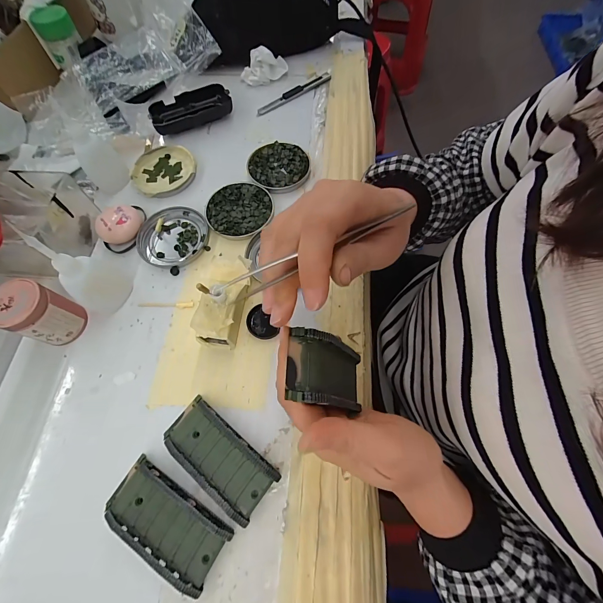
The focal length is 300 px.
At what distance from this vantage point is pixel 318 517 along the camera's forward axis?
243 millimetres

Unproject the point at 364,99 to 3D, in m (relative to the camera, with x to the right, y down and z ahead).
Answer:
(0.090, -0.291, 0.419)

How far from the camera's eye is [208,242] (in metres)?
0.34

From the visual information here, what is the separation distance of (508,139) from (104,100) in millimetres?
499

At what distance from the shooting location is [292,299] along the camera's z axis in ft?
0.56

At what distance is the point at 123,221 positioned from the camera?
32.7 centimetres

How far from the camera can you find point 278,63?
438 millimetres

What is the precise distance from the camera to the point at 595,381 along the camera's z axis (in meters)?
0.16

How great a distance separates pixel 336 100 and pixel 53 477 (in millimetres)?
533

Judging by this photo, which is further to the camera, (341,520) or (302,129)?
(302,129)

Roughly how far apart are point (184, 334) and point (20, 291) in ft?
0.46

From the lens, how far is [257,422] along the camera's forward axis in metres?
0.27

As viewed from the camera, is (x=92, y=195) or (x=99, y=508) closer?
(x=99, y=508)

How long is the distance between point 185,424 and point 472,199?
35.6cm

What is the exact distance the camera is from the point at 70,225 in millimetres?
312

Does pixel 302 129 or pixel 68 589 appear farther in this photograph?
pixel 302 129

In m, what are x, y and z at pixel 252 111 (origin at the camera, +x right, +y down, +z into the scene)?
(-0.070, -0.272, 0.413)

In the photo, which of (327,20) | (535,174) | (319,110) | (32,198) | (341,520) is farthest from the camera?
(327,20)

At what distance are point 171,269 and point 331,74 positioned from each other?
0.38 m

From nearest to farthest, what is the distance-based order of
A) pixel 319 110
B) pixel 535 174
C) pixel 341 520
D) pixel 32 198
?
pixel 535 174 < pixel 341 520 < pixel 32 198 < pixel 319 110

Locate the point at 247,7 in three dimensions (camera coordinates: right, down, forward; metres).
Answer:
(-0.083, -0.446, 0.429)

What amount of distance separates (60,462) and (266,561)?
19.1 centimetres

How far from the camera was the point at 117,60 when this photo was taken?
402mm
